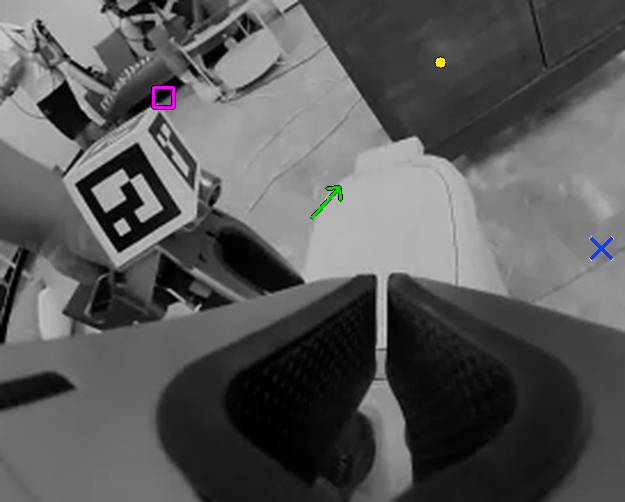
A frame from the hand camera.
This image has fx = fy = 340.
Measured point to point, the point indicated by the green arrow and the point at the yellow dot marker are 31 centimeters apart.
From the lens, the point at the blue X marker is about 57 centimeters away.
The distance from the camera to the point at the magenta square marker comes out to 305 centimeters.
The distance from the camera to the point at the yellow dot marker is 54 centimeters.
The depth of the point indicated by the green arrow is 50 centimeters.
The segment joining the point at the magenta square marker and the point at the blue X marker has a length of 349 centimeters.
